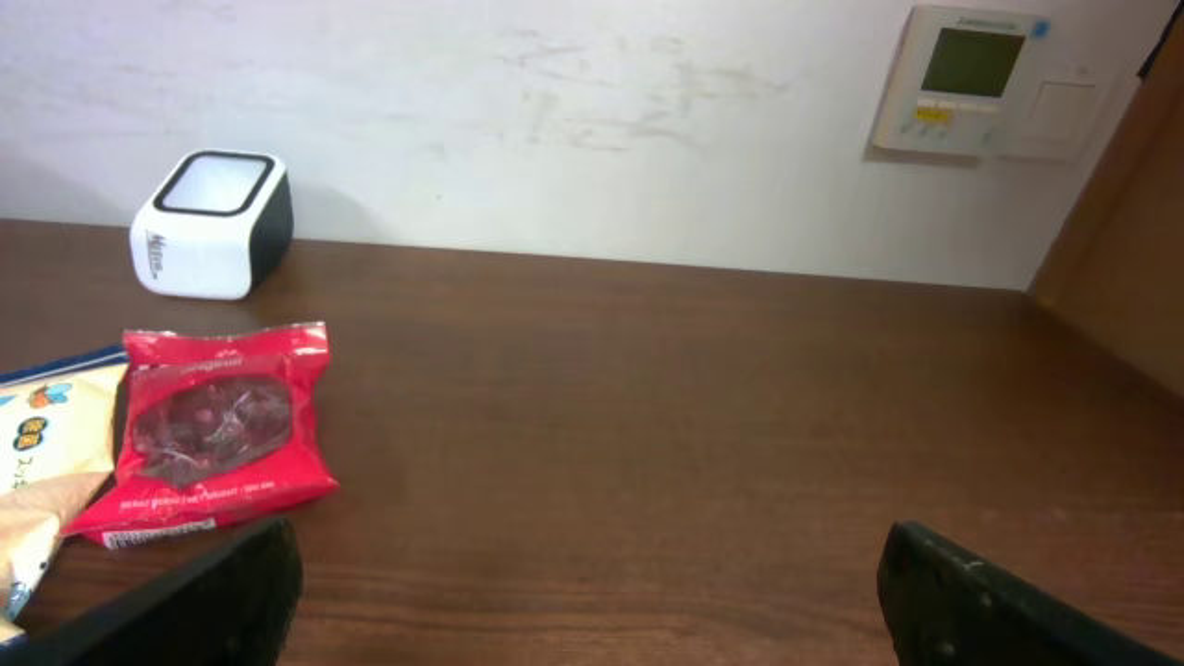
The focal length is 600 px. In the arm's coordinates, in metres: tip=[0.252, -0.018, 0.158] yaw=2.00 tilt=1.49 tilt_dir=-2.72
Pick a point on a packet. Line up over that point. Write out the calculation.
Packet: at (219, 463)
Where the gripper would land: below the picture
Gap right in the picture ≈ -0.168 m
Gap up in the picture ≈ 0.156 m
Picture right, in the arm's axes = (cos(yaw), sin(yaw)) = (cos(2.00), sin(2.00)) = (-0.416, 0.909)
Picture up, in the arm's axes = (-sin(yaw), cos(yaw)) = (-0.909, -0.416)
Move = gap right * picture right + gap up * picture up = -0.168 * (-0.416, 0.909) + 0.156 * (-0.909, -0.416) = (-0.072, -0.218) m
Goal = tip + move = (0.252, -0.018) + (-0.072, -0.218) = (0.180, -0.236) m
Distance to move = sqrt((-0.072)^2 + (-0.218)^2) = 0.230 m
Lined up already (within 0.02 m)? 0.230 >= 0.02, so no
